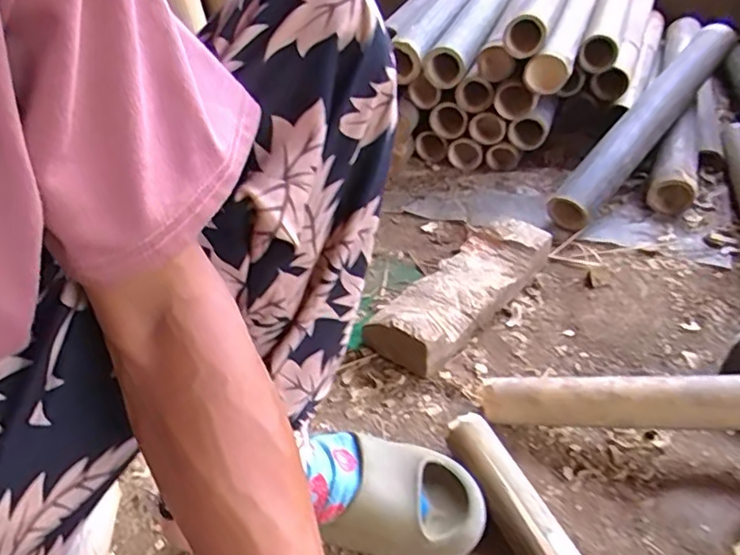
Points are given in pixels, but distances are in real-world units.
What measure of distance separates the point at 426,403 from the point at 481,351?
0.369ft

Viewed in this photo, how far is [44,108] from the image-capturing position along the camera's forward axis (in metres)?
0.211

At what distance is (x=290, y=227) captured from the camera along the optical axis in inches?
13.56

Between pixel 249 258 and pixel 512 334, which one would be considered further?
pixel 512 334

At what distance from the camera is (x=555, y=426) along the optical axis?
61.5 centimetres

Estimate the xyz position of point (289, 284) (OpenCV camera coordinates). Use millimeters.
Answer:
(-56, 5, 400)

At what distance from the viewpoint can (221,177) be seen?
28.5 centimetres

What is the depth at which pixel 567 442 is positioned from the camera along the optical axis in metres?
0.615

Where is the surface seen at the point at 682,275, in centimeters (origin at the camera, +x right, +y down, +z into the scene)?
(40.8, -0.3, 80.1)

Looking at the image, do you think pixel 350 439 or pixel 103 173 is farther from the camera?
pixel 350 439

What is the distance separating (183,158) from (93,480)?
20.4cm

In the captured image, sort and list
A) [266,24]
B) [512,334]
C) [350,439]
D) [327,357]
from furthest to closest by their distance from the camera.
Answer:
[512,334] > [350,439] > [327,357] > [266,24]

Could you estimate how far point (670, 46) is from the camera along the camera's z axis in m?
1.201

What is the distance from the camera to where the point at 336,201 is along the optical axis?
39.3 cm

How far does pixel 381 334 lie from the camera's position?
69.9cm

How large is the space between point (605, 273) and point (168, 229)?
2.207 ft

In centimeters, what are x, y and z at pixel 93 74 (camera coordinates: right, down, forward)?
(-11.1, -8.1, 23.0)

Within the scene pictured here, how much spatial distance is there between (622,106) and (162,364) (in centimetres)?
96.8

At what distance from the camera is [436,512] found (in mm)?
529

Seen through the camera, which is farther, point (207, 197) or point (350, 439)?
point (350, 439)

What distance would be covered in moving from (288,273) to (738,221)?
79.3 centimetres

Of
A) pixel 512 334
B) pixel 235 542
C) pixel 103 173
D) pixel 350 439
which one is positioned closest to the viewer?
pixel 103 173

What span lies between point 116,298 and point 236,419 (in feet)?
0.266
